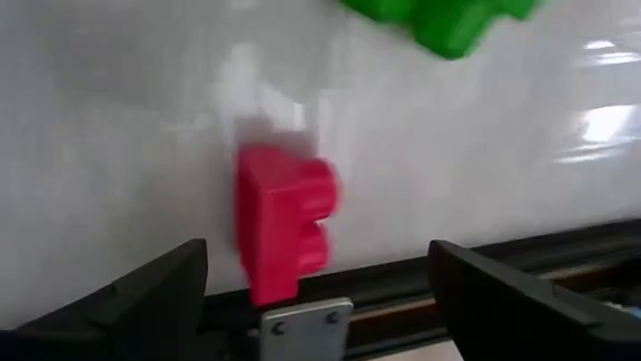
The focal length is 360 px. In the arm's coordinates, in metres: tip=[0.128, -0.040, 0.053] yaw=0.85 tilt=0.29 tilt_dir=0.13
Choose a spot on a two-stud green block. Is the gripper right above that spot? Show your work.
Two-stud green block: at (449, 22)
Spot straight below the gripper: (297, 219)
Error right in the picture ≈ 0.049 m
Error up in the picture ≈ 0.062 m
Picture right, in the arm's axes = (cos(yaw), sin(yaw)) = (cos(0.85), sin(0.85)) = (0.660, 0.751)
Picture up, in the arm's axes = (-sin(yaw), cos(yaw)) = (-0.751, 0.660)
Move = error right × picture right + error up × picture up = 0.049 × (0.660, 0.751) + 0.062 × (-0.751, 0.660) = (-0.014, 0.078) m
Goal = tip + move = (0.128, -0.040) + (-0.014, 0.078) = (0.114, 0.038) m
Length of the move = √((-0.014)² + 0.078²) = 0.079 m
Lined up (within 0.02 m)? 0.079 ≥ 0.02, so no
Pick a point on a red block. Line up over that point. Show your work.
Red block: at (286, 184)
Spot straight below the gripper: (297, 219)
Error right in the picture ≈ -0.003 m
Error up in the picture ≈ 0.013 m
Picture right, in the arm's axes = (cos(yaw), sin(yaw)) = (cos(0.85), sin(0.85)) = (0.660, 0.751)
Picture up, in the arm's axes = (-sin(yaw), cos(yaw)) = (-0.751, 0.660)
Move = error right × picture right + error up × picture up = -0.003 × (0.660, 0.751) + 0.013 × (-0.751, 0.660) = (-0.012, 0.006) m
Goal = tip + move = (0.128, -0.040) + (-0.012, 0.006) = (0.116, -0.034) m
Length of the move = √((-0.012)² + 0.006²) = 0.013 m
Lined up before the move (within 0.02 m)? 0.013 < 0.02, so yes
